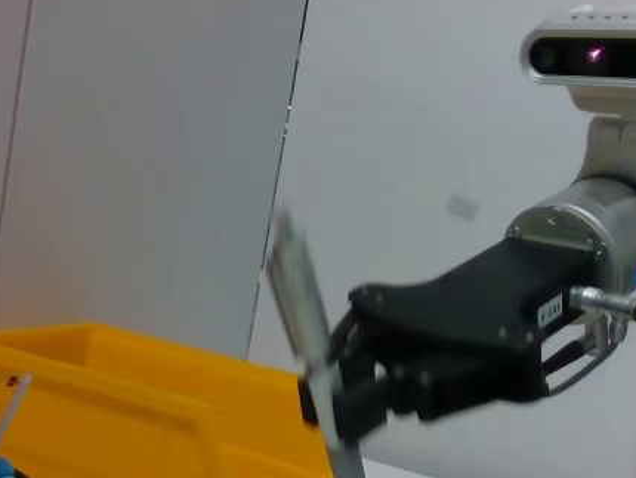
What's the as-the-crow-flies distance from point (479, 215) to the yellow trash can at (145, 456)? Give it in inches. ~18.8 in
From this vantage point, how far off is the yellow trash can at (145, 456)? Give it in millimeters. The yellow trash can at (145, 456) sits about 499 mm away.
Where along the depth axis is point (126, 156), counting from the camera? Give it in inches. Its depth is about 27.1 in.
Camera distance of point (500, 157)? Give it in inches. Around 34.3 in.
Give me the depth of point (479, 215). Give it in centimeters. Approximately 87.7 cm.
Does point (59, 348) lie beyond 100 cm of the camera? Nope.
